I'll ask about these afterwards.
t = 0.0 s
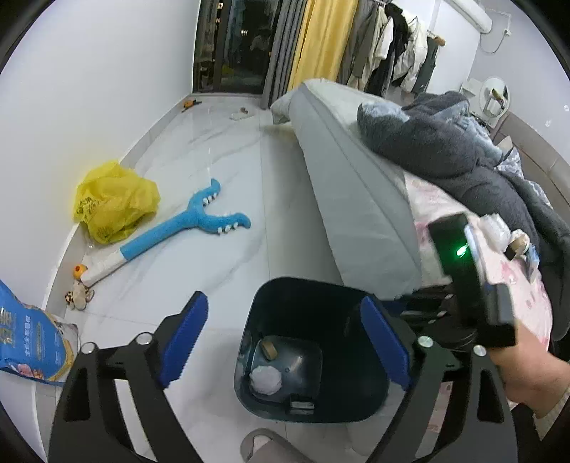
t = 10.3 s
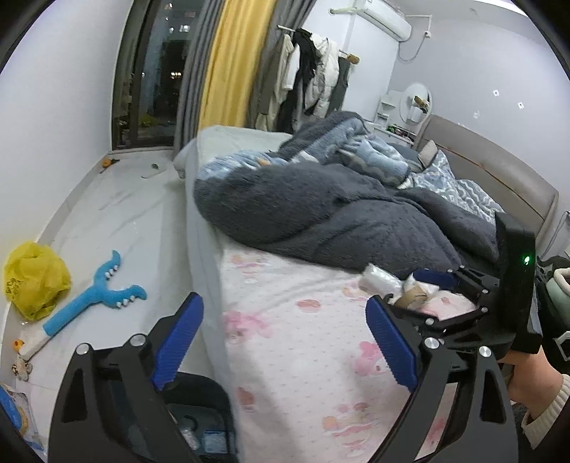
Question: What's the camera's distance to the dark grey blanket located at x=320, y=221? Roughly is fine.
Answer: approximately 317 millimeters

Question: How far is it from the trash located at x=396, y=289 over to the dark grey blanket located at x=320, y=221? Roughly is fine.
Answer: approximately 152 millimeters

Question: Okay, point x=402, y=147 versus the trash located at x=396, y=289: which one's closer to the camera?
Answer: the trash located at x=396, y=289

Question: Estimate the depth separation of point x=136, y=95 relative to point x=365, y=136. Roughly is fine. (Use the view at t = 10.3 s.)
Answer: approximately 700 millimeters

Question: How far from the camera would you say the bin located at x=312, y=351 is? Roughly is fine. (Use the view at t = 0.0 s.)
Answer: approximately 518 millimeters

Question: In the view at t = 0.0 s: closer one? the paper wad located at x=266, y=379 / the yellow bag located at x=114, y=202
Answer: the paper wad

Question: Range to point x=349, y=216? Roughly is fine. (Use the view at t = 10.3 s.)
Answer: approximately 333 millimeters

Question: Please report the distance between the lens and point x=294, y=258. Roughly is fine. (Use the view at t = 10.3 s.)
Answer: approximately 329 millimeters

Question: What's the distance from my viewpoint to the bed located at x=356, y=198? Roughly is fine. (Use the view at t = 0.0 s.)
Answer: approximately 435 millimeters

